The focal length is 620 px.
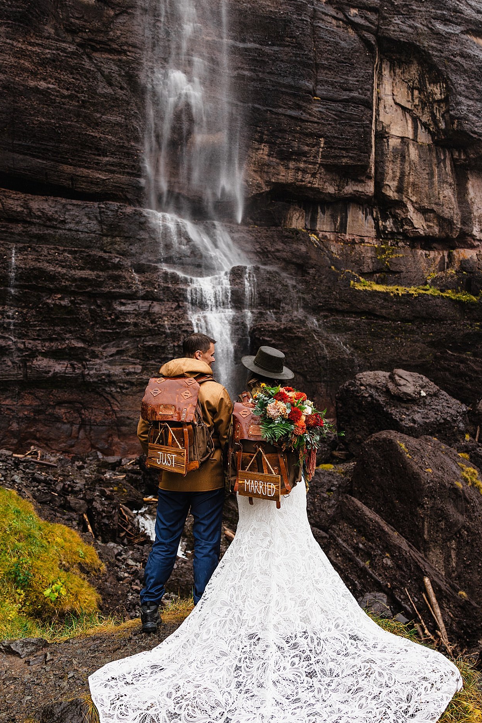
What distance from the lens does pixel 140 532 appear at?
11424 millimetres

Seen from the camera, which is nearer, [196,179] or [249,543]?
[249,543]

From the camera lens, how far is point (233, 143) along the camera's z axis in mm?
22465

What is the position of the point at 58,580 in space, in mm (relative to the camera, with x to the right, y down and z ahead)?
(-2352, 2834, 7853)

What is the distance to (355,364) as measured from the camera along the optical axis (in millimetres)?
20045

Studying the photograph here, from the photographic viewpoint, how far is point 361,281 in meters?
22.2

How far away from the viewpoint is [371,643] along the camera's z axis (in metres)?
4.20

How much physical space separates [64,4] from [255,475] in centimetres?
1970

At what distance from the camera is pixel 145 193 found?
20395 mm

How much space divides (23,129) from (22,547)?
44.6ft

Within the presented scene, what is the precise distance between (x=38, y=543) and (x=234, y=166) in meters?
17.2

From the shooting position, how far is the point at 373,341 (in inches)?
817

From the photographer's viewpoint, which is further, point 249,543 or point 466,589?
point 466,589

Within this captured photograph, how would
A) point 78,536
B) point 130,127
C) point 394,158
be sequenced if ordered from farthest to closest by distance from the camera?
point 394,158 → point 130,127 → point 78,536

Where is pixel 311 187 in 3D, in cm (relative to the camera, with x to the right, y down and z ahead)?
(271, -668, 2387)

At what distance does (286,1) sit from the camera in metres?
22.8

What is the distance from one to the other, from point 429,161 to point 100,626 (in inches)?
981

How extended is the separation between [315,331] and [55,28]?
12125 mm

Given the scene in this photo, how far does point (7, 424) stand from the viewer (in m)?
14.9

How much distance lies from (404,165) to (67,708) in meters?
25.5

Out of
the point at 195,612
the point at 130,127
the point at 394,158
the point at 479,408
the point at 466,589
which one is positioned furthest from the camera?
the point at 394,158

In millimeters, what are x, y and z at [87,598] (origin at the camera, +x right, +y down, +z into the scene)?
(-2007, 3105, 7972)

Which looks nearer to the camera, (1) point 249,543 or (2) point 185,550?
(1) point 249,543
